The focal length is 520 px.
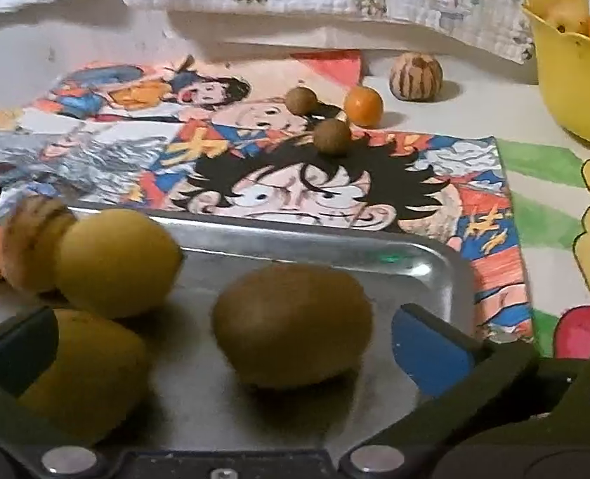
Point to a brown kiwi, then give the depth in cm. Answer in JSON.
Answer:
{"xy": [292, 323], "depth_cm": 19.3}

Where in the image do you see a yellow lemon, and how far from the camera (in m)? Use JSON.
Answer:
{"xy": [116, 260], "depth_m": 0.231}

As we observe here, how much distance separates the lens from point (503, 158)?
370 mm

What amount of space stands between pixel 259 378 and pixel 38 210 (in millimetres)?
150

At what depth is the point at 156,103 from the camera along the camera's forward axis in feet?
1.693

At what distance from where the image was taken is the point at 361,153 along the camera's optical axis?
391 mm

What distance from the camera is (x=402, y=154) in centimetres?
38.8

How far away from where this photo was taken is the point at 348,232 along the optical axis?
11.41 inches

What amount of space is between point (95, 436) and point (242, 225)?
15.9 cm

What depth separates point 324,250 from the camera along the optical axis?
0.287 meters

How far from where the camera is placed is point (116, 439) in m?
0.196

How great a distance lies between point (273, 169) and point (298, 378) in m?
0.212

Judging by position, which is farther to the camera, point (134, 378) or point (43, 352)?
point (134, 378)

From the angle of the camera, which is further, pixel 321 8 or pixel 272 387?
pixel 321 8

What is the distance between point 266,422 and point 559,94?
33.5 centimetres

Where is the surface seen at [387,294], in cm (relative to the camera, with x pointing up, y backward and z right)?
(-2.8, -26.3, 4.7)

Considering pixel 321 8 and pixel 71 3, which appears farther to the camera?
pixel 71 3

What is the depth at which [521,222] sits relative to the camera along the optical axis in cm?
29.7

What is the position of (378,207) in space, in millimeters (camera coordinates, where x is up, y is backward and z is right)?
(20, -334, 53)

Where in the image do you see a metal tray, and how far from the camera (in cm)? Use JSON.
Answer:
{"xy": [422, 260], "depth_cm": 27.0}

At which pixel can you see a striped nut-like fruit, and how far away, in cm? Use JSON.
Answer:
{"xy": [32, 242], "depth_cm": 24.9}
